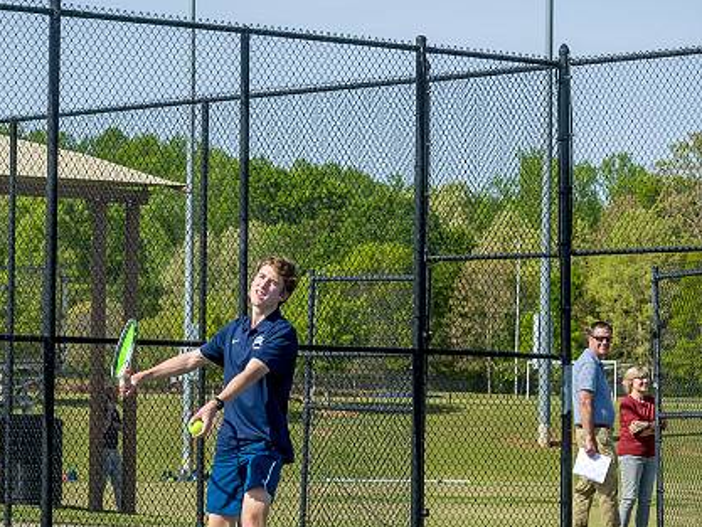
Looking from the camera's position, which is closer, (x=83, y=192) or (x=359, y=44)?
(x=359, y=44)

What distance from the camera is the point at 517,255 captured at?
17304 mm

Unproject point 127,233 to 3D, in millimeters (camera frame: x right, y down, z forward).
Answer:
(-2103, -285, 22178)

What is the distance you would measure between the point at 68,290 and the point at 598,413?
6700 millimetres

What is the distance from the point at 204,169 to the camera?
19393 mm

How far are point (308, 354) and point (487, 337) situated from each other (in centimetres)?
190

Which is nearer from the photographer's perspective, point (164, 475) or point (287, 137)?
point (287, 137)

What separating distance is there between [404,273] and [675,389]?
7.87 metres

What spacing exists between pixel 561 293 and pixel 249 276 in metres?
2.66

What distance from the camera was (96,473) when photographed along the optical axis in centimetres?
2166

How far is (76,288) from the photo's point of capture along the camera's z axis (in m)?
23.5

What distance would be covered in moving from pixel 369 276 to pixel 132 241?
440 cm

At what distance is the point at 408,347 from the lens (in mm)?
17213

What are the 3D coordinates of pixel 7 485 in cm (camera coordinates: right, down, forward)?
(-282, 183, 1937)

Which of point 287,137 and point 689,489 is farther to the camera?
point 689,489

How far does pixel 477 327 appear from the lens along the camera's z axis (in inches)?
815

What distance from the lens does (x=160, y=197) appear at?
76.4 feet

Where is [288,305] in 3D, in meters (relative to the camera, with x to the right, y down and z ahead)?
(-0.61, 0.41, 23.30)

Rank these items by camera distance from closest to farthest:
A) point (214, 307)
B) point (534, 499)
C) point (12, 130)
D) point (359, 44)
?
point (359, 44) → point (12, 130) → point (214, 307) → point (534, 499)

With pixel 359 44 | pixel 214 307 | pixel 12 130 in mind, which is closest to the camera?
pixel 359 44

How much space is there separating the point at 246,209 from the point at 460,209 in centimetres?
229

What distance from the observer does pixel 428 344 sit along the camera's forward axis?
17.0m

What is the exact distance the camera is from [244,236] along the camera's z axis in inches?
654
